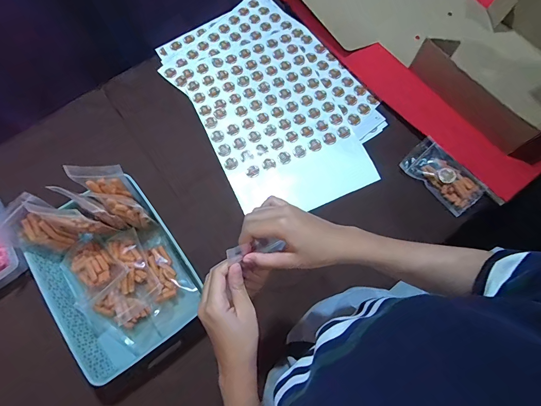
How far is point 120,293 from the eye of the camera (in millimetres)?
603

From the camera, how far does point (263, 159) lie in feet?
2.43

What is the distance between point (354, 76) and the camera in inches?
32.09

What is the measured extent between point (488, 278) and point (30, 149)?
0.92 metres

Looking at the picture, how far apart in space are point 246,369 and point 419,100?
2.227ft

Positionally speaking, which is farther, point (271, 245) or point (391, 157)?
point (391, 157)

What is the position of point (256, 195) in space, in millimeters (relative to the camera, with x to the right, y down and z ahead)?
(-31, -17, 712)

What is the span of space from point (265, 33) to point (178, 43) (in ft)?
0.76

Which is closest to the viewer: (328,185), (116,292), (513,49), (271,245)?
(271,245)

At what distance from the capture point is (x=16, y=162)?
0.73m

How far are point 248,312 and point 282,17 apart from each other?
0.81 metres

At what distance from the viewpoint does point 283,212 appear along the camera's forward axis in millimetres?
354

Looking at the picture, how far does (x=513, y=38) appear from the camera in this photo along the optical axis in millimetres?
846

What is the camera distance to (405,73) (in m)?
0.79

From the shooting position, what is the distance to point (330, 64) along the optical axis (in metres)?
0.83

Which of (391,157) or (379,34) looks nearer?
(391,157)

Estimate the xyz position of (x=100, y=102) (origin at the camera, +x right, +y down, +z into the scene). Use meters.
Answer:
(-0.416, -0.245, 0.786)

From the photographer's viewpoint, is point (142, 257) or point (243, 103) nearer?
point (142, 257)

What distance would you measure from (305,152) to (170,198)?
0.32 meters

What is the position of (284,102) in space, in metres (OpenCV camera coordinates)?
(0.033, -0.245, 0.788)

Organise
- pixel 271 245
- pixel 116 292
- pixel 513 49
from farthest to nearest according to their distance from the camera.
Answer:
1. pixel 513 49
2. pixel 116 292
3. pixel 271 245

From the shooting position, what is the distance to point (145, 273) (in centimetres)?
60.9

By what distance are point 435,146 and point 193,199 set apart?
1.836ft
